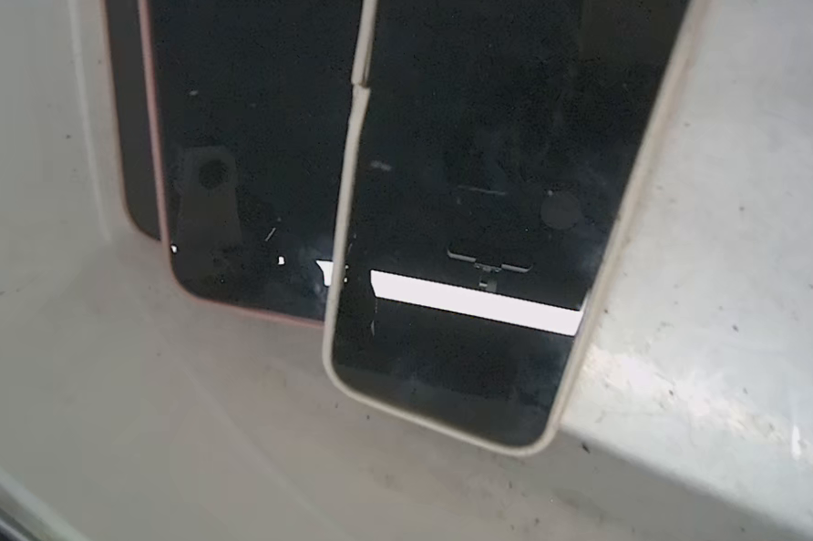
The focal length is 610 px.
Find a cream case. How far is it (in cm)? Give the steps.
Location: (515, 128)
Endpoints: (355, 107), (638, 174)
Span in pixels = √((638 − 355)² + (174 − 107)²) = 291 px
Physical span ≈ 7.8 cm
Distance = focal length × physical span ÷ span in pixels = 610 × 7.8 ÷ 291 = 16.4 cm
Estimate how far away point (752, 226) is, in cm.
15.0
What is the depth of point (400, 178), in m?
0.17
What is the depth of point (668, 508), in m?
0.19
